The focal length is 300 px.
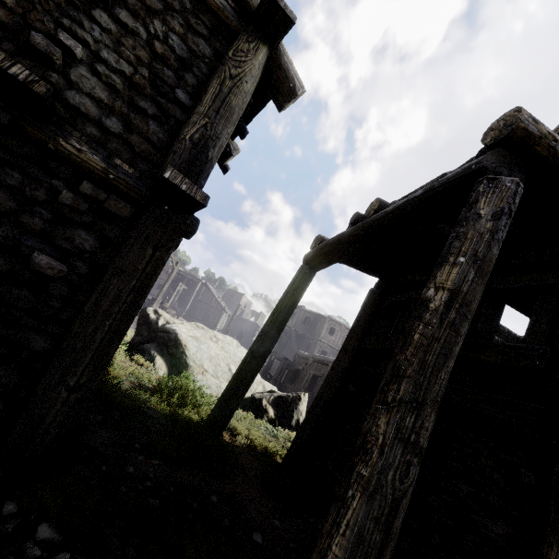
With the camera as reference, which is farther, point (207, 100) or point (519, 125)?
point (207, 100)

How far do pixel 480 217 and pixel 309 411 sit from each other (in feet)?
18.3

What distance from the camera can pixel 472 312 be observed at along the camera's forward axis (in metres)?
2.42

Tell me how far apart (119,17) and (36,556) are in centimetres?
504

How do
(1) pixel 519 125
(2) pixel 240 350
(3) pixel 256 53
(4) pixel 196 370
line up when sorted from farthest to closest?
(2) pixel 240 350 > (4) pixel 196 370 > (3) pixel 256 53 > (1) pixel 519 125

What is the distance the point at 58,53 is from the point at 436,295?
4.27m

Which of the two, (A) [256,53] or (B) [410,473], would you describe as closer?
(B) [410,473]

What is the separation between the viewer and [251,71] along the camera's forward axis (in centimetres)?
406

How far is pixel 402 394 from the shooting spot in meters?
2.18

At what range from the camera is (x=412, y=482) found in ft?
6.62

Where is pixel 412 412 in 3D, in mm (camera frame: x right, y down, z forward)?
(945, 950, 2118)

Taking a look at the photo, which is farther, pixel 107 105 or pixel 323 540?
pixel 107 105

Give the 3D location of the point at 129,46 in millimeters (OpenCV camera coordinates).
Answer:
(-1728, -2674, 3357)

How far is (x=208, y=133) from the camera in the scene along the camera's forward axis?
3.62 m

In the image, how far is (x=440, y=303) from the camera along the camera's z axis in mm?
2422

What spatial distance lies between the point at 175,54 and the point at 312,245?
15.4 ft

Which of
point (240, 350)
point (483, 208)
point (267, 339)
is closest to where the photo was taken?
point (483, 208)

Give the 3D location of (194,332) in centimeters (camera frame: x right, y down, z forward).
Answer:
(-359, 223, 1231)

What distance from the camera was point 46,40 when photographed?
9.38 ft

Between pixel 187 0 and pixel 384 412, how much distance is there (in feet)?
17.2

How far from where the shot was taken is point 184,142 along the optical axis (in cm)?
350

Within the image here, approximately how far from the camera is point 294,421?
10.7m

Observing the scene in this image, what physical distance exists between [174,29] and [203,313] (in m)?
46.2
